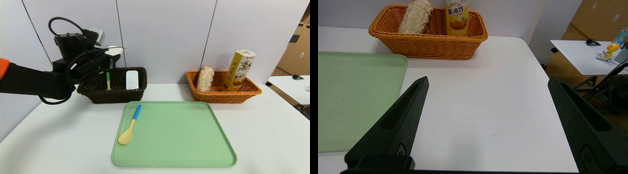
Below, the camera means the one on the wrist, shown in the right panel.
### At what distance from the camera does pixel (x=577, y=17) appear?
About 284.2 centimeters

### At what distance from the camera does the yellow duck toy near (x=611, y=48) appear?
About 103.9 centimeters

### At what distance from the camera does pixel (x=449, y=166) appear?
About 25.7 centimeters

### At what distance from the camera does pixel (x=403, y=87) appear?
About 37.1 centimeters

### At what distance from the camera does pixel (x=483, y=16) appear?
About 55.5 centimeters

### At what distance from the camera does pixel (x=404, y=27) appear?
About 44.2 centimeters

